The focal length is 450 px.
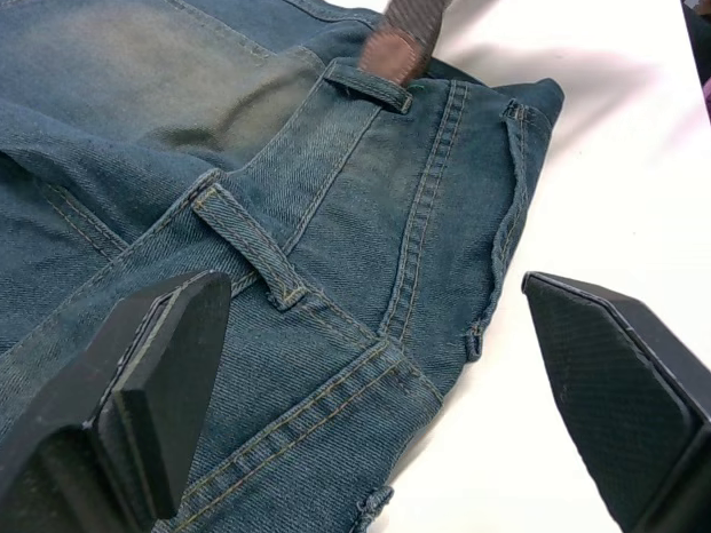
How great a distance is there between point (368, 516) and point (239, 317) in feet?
0.315

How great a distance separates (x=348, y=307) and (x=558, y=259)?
12.4 centimetres

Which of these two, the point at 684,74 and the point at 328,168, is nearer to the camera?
the point at 328,168

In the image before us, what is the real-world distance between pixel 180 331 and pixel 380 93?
0.249 metres

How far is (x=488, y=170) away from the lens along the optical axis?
0.262 metres

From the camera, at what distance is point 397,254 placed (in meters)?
0.229

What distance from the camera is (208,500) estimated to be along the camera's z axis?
0.164 metres

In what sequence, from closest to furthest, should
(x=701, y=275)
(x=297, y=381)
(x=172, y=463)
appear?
1. (x=172, y=463)
2. (x=297, y=381)
3. (x=701, y=275)

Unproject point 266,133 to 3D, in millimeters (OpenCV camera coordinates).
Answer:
(-54, -81, 271)

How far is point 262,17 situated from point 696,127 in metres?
0.335

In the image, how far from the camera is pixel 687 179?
0.301m

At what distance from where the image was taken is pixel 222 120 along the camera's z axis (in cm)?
27.4

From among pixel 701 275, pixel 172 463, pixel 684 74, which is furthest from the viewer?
pixel 684 74

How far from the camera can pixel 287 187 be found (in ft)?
0.788

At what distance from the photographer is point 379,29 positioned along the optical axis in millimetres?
303

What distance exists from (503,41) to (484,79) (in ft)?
0.202

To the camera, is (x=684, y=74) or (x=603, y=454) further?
(x=684, y=74)

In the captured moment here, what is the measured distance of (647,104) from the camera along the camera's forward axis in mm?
342

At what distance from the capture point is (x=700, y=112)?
0.343m

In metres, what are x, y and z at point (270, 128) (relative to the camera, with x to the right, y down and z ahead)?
(-0.052, -0.084, 0.273)

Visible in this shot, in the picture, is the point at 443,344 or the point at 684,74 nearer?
the point at 443,344

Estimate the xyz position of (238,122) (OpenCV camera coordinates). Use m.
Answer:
(-0.072, -0.088, 0.276)
